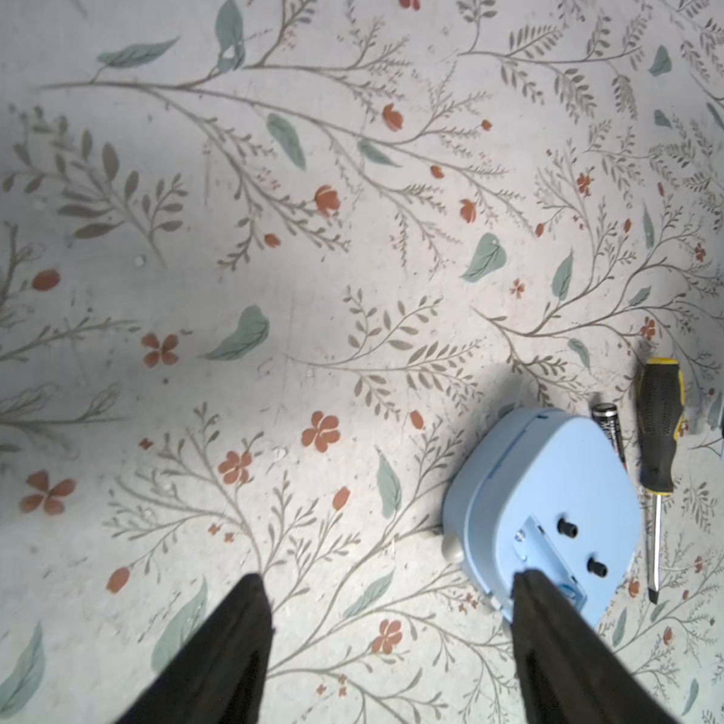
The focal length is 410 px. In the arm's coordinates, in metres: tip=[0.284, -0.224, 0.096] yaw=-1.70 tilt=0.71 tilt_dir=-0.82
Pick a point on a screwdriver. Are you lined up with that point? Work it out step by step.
Screwdriver: at (659, 388)
Where the gripper would land, going straight down: (293, 505)
Offset right in the image ≈ 0.224 m
Offset up in the image ≈ 0.042 m
Image right, in the arm's axes = (cos(yaw), sin(yaw)) = (cos(-1.70), sin(-1.70)) = (-0.129, -0.992)
Image up, in the arm's axes = (-sin(yaw), cos(yaw)) = (0.992, -0.129)
Move = offset right × image right + offset up × image up = 0.224 × (-0.129, -0.992) + 0.042 × (0.992, -0.129) = (0.013, -0.228) m
Target = tip + move = (0.284, -0.224) + (0.013, -0.228) = (0.297, -0.452) m
Length of the move = √(0.013² + (-0.228)²) = 0.228 m
Lined up (within 0.02 m)? 0.228 ≥ 0.02, so no
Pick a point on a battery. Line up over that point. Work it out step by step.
Battery: at (607, 408)
Where the gripper would land, going straight down: (293, 505)
Offset right in the image ≈ 0.187 m
Offset up in the image ≈ 0.031 m
Image right, in the arm's axes = (cos(yaw), sin(yaw)) = (cos(-1.70), sin(-1.70)) = (-0.129, -0.992)
Image up, in the arm's axes = (-sin(yaw), cos(yaw)) = (0.992, -0.129)
Move = offset right × image right + offset up × image up = 0.187 × (-0.129, -0.992) + 0.031 × (0.992, -0.129) = (0.007, -0.190) m
Target = tip + move = (0.284, -0.224) + (0.007, -0.190) = (0.291, -0.414) m
Length of the move = √(0.007² + (-0.190)²) = 0.190 m
Lined up to begin with (within 0.02 m)? 0.190 ≥ 0.02, so no
